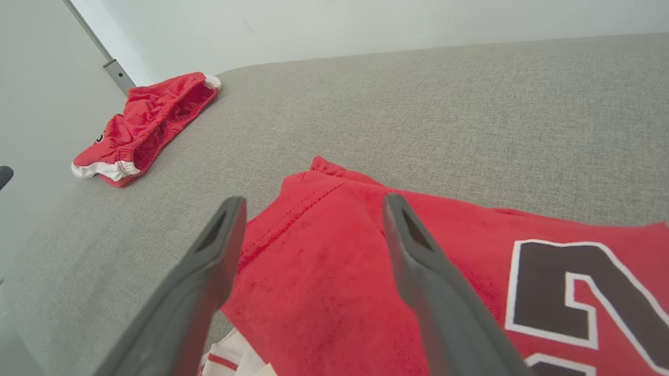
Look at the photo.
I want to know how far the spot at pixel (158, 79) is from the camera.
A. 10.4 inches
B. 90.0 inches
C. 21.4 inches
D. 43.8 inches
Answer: D. 43.8 inches
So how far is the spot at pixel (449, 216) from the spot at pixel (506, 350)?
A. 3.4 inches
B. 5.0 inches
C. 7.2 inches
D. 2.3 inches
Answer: B. 5.0 inches
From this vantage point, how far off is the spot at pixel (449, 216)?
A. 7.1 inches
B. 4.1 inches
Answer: A. 7.1 inches
